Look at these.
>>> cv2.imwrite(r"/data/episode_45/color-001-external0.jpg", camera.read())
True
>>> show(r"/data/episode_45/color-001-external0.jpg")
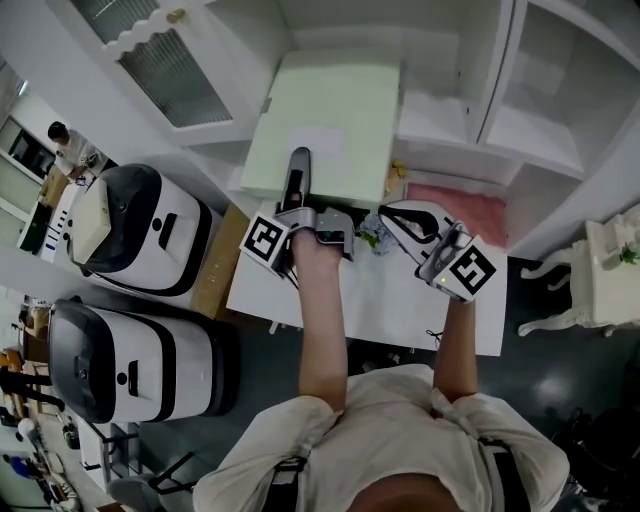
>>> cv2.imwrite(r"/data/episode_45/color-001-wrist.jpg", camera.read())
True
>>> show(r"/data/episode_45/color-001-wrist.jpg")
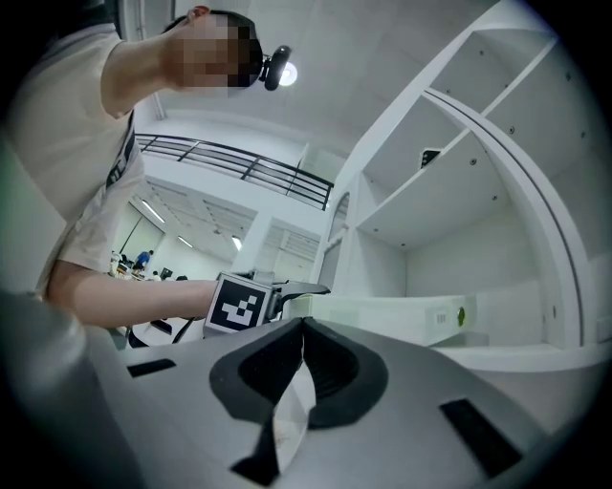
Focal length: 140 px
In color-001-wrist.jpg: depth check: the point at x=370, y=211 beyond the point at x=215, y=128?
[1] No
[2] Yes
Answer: 1
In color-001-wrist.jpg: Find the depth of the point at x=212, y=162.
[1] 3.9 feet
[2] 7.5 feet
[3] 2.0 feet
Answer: 2
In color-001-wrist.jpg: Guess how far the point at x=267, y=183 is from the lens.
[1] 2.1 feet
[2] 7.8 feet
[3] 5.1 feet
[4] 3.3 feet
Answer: 2
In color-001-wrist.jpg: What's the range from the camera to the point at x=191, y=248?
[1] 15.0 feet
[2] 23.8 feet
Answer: 1
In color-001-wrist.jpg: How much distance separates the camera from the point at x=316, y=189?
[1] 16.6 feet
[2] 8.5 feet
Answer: 2
